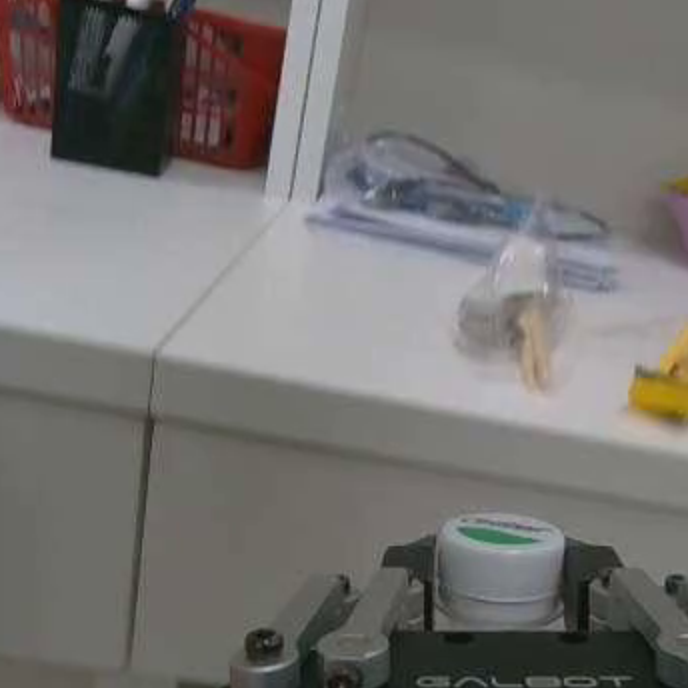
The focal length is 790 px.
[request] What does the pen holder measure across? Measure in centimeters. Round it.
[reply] 8 cm
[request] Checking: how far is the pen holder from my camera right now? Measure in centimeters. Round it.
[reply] 52 cm
